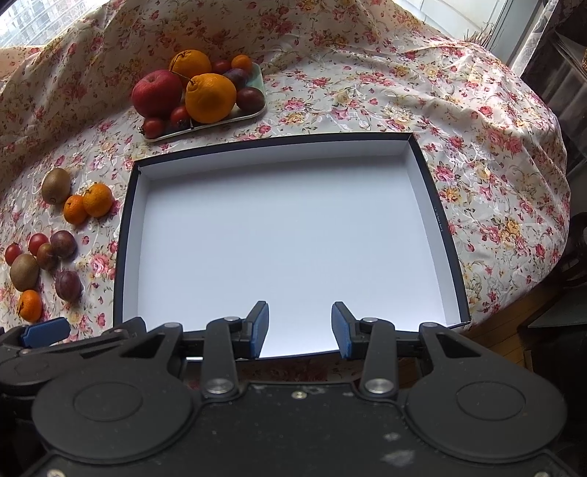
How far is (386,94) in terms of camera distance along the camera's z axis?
36.3cm

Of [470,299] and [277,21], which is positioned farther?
[277,21]

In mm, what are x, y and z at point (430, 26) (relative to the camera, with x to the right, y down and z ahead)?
(305, -506, 443)

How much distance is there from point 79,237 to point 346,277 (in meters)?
0.349

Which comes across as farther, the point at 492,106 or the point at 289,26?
the point at 289,26

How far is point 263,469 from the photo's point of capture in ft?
0.112

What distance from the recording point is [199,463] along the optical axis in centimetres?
3.3

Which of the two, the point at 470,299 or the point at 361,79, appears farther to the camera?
the point at 361,79

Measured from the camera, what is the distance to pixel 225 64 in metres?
0.368

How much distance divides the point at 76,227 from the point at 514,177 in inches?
25.57

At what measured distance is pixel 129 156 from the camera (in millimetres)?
332

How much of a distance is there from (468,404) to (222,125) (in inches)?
15.51

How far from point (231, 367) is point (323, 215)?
9.50 inches

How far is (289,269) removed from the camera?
272mm

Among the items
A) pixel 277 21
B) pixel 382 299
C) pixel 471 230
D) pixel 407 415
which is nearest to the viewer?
pixel 407 415

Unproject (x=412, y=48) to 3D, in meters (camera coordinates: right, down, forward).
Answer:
(0.227, -0.394, 0.423)

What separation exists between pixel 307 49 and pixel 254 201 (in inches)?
12.76

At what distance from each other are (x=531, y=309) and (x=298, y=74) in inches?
38.88

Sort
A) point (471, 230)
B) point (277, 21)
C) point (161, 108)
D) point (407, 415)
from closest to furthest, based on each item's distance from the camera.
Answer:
point (407, 415), point (471, 230), point (161, 108), point (277, 21)

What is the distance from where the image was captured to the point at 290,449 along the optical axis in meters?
0.039

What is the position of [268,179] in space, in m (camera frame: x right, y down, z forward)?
(-0.038, -0.070, 0.308)

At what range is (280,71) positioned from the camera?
405mm

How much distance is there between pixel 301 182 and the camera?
0.307 meters
